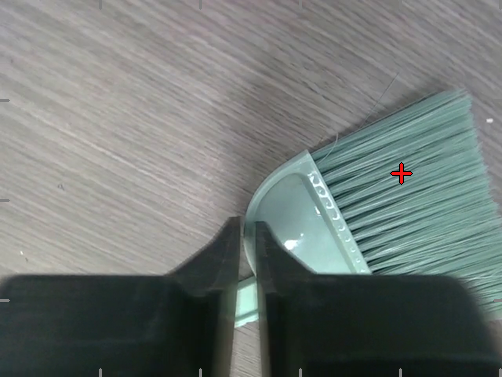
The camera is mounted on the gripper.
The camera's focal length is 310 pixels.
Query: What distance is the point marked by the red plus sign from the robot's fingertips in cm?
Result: 7.6 centimeters.
